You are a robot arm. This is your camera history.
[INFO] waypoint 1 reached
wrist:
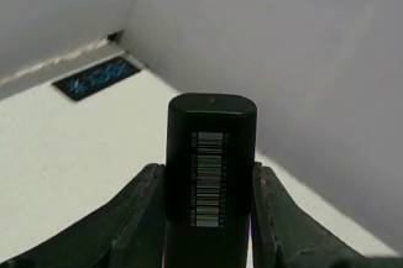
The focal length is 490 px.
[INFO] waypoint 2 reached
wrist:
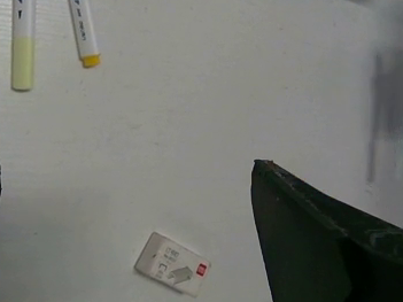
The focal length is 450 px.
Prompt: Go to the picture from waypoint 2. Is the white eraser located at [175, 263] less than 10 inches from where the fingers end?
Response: Yes.

